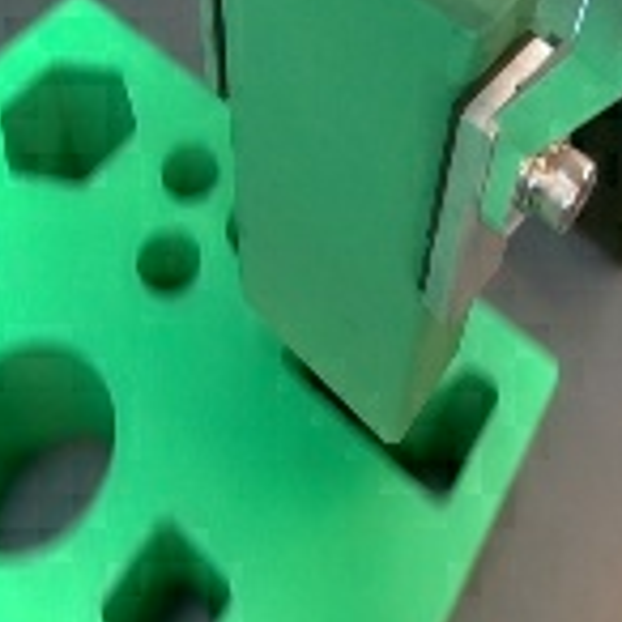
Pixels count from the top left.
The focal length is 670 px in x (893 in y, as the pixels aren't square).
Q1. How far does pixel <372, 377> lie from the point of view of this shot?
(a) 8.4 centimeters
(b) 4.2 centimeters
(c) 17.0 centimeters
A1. (c) 17.0 centimeters

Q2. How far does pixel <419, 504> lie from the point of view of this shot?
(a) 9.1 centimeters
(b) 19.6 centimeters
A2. (b) 19.6 centimeters

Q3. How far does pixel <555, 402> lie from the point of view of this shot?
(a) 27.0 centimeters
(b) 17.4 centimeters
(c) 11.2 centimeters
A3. (a) 27.0 centimeters

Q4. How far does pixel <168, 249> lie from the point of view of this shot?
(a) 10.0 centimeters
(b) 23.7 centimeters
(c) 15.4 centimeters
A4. (b) 23.7 centimeters

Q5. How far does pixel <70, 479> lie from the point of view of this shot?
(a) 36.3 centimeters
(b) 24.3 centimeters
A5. (b) 24.3 centimeters

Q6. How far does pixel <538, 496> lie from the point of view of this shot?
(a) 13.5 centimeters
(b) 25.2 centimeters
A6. (b) 25.2 centimeters

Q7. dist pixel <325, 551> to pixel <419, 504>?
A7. 3.0 centimeters

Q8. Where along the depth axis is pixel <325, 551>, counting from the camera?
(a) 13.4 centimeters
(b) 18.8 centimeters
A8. (b) 18.8 centimeters

